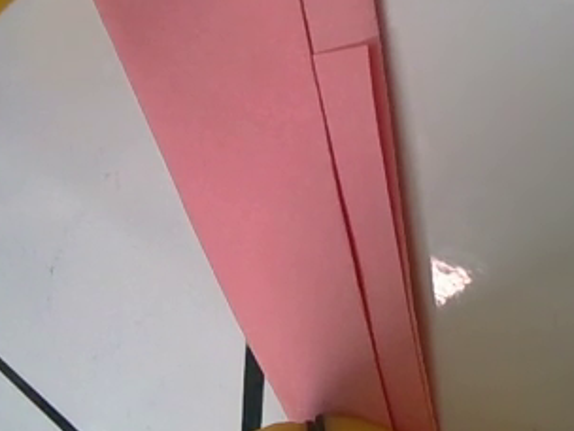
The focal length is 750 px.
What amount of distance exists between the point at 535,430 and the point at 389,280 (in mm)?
21

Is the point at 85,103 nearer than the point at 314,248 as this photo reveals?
No

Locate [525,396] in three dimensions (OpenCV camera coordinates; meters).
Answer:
(0.024, 0.018, 0.075)

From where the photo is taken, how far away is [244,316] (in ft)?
0.336

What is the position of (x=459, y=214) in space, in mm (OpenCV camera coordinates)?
(18, 0, 75)

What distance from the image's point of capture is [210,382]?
114mm

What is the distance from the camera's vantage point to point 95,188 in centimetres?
12.4

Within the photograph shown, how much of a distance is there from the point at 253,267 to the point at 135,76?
0.106 feet

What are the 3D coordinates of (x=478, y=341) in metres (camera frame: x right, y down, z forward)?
(0.020, 0.013, 0.078)

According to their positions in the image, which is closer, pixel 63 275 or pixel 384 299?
pixel 384 299

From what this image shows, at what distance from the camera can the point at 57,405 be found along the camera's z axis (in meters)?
0.156

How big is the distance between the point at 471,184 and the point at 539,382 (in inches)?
0.82

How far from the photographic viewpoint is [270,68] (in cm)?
8.7

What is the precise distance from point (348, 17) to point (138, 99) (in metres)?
0.040

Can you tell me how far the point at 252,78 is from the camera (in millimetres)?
90

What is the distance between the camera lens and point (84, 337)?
139 millimetres

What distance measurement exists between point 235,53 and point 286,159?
14 mm

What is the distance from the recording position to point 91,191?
0.125m

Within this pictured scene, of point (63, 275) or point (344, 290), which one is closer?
point (344, 290)

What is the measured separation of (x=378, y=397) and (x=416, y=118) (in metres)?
0.034

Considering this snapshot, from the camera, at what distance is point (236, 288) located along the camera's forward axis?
10.2 centimetres

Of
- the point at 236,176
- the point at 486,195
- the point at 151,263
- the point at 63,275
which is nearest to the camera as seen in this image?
the point at 486,195

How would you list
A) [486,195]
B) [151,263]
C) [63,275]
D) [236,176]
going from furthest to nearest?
[63,275]
[151,263]
[236,176]
[486,195]
